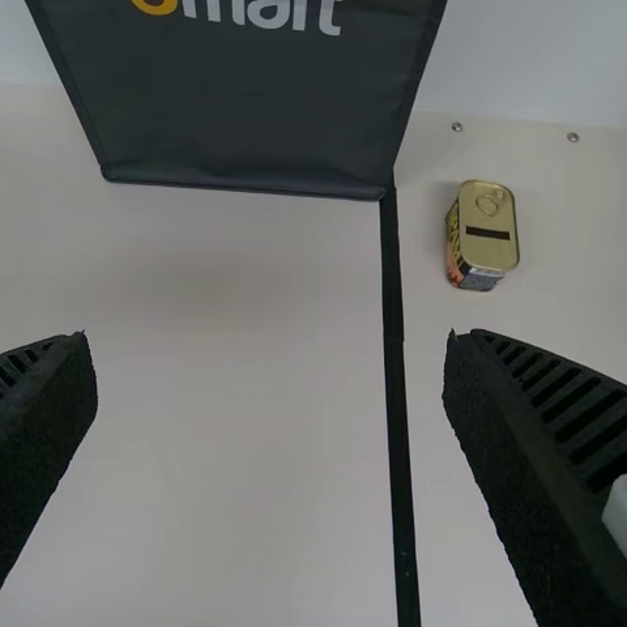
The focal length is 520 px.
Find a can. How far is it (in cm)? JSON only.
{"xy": [481, 227], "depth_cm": 48.1}
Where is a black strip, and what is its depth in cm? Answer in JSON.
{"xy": [391, 264], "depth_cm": 51.0}
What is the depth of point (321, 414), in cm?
44.0
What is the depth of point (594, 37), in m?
0.518
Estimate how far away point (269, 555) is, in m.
0.389
